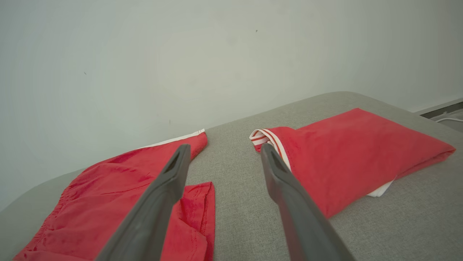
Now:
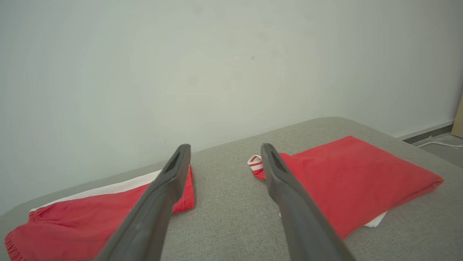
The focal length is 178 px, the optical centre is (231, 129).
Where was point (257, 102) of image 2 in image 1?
[261, 80]
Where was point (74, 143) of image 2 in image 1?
[82, 126]
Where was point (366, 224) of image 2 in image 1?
[370, 194]
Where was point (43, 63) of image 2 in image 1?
[45, 48]
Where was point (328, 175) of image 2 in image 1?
[331, 146]
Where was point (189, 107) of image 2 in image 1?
[191, 86]
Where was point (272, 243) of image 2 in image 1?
[272, 213]
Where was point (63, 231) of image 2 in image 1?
[74, 206]
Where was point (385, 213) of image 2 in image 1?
[390, 183]
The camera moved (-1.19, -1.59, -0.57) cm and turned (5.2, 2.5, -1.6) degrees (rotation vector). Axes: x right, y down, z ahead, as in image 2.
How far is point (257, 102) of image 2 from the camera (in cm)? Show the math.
Match in image 1: (261, 80)
Lens distortion: small
Corrected for the turn = (261, 80) rotated by (-5.2, -2.5, 1.6) degrees = (254, 98)
Disparity in y = 98 - 102 = -4 px, too small to triangulate
Depth by eye ≈ 63.3 cm
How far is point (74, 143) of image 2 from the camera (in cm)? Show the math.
Match in image 1: (82, 126)
Lens distortion: too large to triangulate
Depth by eye ≈ 60.3 cm
